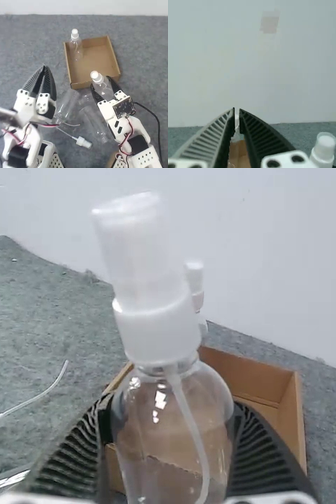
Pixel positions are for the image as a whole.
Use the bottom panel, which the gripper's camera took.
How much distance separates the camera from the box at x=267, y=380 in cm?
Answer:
33.3
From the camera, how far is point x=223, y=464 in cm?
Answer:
11.5
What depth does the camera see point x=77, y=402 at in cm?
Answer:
31.8
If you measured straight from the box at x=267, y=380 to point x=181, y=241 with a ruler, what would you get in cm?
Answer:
26.3
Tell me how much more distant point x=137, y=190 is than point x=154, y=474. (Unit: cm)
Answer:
38.5
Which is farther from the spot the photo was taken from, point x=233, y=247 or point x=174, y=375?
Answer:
point x=233, y=247
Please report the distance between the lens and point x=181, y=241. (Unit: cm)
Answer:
49.6
